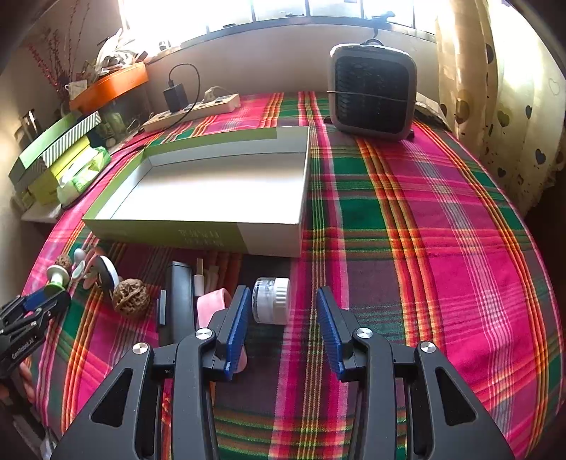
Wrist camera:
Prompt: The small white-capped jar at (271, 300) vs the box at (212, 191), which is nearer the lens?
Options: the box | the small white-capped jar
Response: the small white-capped jar

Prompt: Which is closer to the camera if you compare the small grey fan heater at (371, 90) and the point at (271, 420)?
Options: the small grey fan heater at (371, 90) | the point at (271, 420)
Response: the point at (271, 420)

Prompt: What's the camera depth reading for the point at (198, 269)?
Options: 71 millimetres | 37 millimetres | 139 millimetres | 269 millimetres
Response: 139 millimetres

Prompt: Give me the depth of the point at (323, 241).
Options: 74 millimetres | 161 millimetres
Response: 161 millimetres

